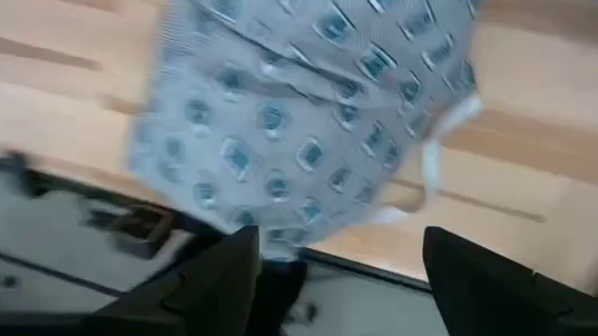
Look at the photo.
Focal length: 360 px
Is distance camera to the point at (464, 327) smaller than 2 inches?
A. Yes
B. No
B
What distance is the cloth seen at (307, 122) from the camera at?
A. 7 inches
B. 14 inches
A
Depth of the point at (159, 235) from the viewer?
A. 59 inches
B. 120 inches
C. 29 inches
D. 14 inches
D
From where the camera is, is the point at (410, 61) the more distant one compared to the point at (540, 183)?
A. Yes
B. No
B
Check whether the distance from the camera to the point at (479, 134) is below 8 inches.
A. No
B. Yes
A
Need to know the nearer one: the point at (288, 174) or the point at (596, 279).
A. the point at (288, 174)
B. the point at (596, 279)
A
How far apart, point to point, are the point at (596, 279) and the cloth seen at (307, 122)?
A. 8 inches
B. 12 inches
B
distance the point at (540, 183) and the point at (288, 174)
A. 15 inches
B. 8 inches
B
